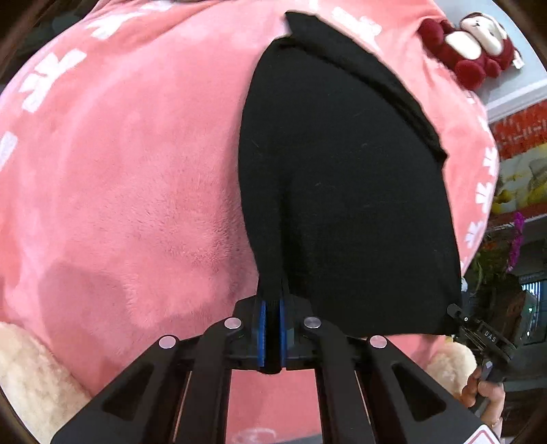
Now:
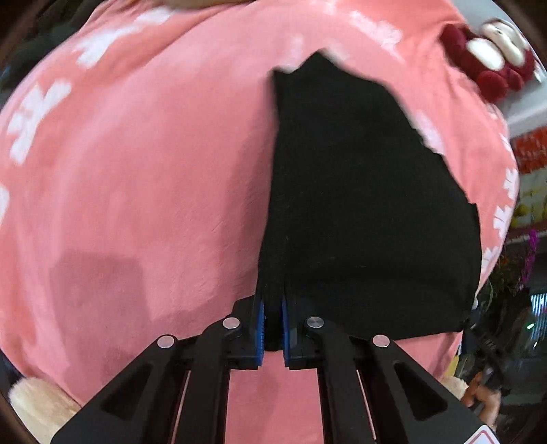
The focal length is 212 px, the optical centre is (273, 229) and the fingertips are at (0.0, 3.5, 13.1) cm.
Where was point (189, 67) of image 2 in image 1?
[193, 40]
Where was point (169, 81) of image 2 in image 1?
[175, 51]
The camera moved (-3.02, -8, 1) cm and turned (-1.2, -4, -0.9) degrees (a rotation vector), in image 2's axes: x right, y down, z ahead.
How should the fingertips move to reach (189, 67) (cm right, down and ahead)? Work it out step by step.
Same point in image 1: (193, 40)
Lens distortion: too large to triangulate
Depth by eye ≈ 16.5 cm
Right of the camera ≈ -9.2 cm
Down from the camera ≈ -17.7 cm
From the fingertips = (right, down, depth) - fingertips = (-9.2, -17.7, 16.5) - (0.0, 3.5, 13.1) = (-9.2, -21.2, 3.4) cm
Between the fingers? no
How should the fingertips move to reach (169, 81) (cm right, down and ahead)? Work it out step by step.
Same point in image 1: (175, 51)
Lens distortion: too large to triangulate
Depth by eye ≈ 15.6 cm
Right of the camera ≈ -10.7 cm
Down from the camera ≈ -15.1 cm
From the fingertips = (right, down, depth) - fingertips = (-10.7, -15.1, 15.6) - (0.0, 3.5, 13.1) = (-10.7, -18.6, 2.5) cm
Between the fingers? no
